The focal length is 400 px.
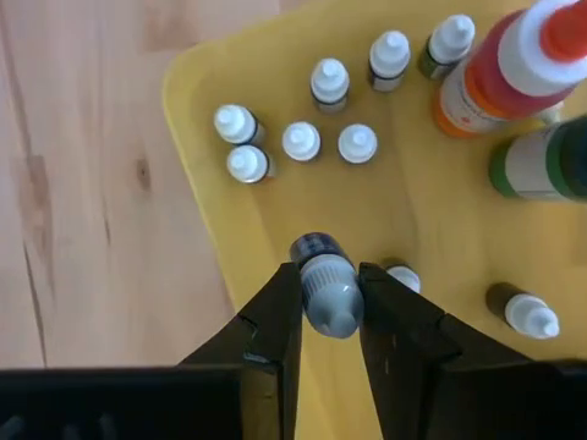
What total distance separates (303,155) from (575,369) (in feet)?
0.515

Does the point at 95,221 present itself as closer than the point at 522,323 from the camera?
No

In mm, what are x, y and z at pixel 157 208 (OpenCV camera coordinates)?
(-79, -7, 233)

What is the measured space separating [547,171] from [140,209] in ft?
0.676

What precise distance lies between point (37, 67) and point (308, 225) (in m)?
0.186

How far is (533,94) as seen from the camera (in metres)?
0.128

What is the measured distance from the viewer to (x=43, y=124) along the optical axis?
0.237 m

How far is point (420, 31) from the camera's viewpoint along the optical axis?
210 millimetres

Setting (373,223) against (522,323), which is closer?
(522,323)

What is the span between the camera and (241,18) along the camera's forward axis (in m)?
0.221

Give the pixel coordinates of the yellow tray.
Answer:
[203, 135]

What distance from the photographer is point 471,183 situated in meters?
0.213

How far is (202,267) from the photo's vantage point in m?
0.232

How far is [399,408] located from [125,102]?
0.720 feet

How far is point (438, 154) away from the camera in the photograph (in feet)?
0.700

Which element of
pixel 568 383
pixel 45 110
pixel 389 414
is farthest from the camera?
pixel 45 110

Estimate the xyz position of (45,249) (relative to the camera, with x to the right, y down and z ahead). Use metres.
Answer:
(-0.150, 0.018, 0.242)

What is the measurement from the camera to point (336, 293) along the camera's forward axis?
0.093 m

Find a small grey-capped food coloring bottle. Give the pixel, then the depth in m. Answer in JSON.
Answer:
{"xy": [329, 290], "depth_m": 0.094}
